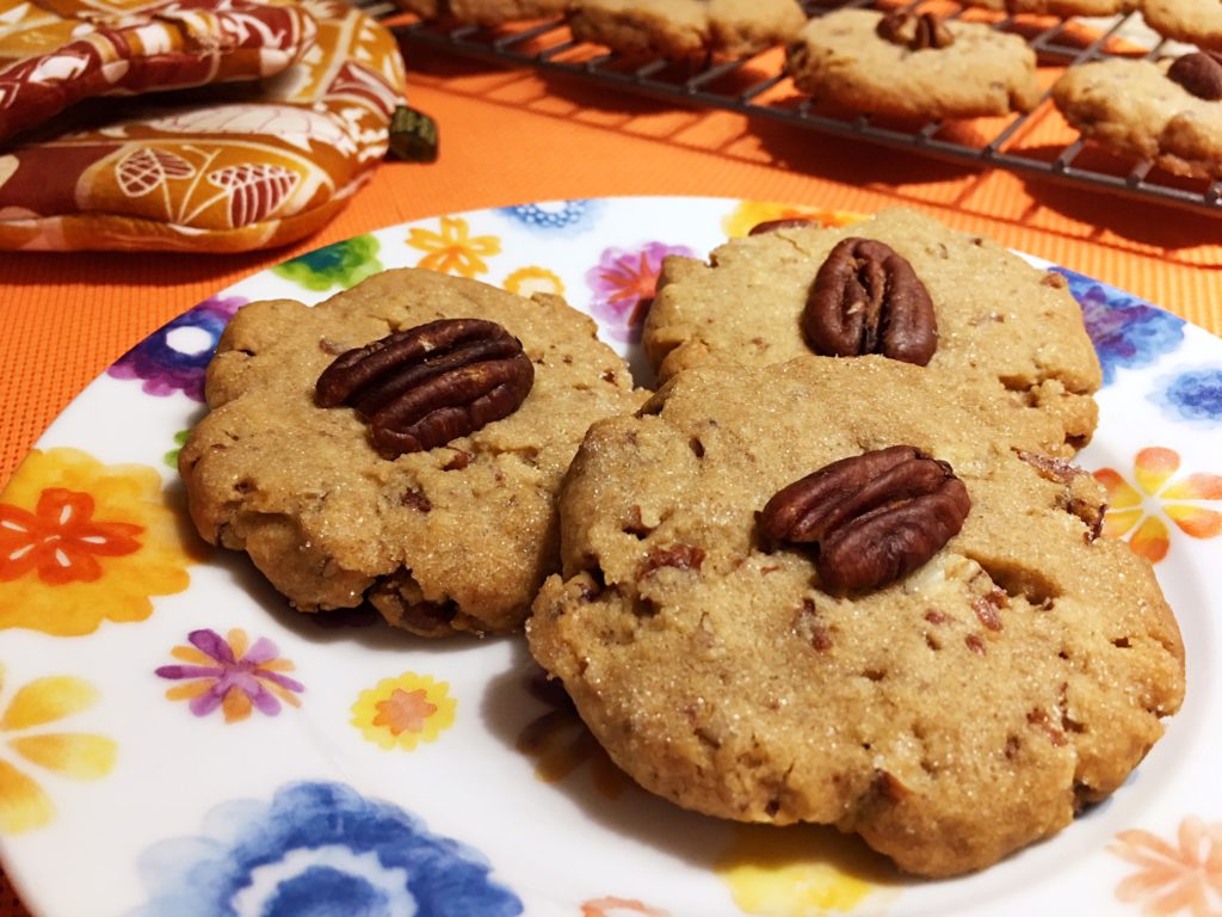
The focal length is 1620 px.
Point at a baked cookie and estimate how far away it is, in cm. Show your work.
Position in the image: (855, 670)
Edge pixels: (561, 528), (1172, 709)
Span in the image = √((1172 − 561)² + (709 − 528)²) = 637 px
Actual span ≈ 7.3 cm
Distance from the camera = focal length × actual span ÷ span in the image = 1620 × 7.3 ÷ 637 = 18.6 cm
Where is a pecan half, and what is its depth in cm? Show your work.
Position in the image: (429, 382)
Edge pixels: (316, 401), (531, 367)
Span in the image = √((531 − 316)² + (401 − 367)²) = 218 px
Actual span ≈ 2.9 cm
Distance from the camera = focal length × actual span ÷ span in the image = 1620 × 2.9 ÷ 218 = 21.6 cm
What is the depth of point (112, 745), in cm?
18.0
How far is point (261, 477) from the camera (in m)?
0.202
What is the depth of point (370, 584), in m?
0.200
